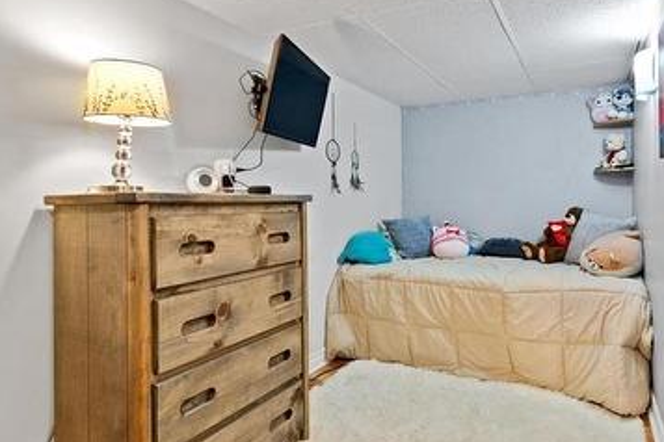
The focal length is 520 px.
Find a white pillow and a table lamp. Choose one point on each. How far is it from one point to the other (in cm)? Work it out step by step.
White pillow: pixel (594, 231), depth ≈ 330.0 cm
Table lamp: pixel (125, 108), depth ≈ 173.4 cm
Offset across the image ≈ 225.1 cm
Depth offset = 330.0 − 173.4 = 156.6 cm
Straight-line distance = √(offset across the image² + depth offset²) = √(225.1² + 156.6²) = 274.2 cm
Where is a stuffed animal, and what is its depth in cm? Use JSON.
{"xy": [614, 255], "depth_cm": 287.9}
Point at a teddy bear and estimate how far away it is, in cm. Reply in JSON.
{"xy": [553, 238], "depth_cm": 354.3}
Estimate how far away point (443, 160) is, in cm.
431.6
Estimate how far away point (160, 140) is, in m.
2.169
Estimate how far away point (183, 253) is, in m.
1.730
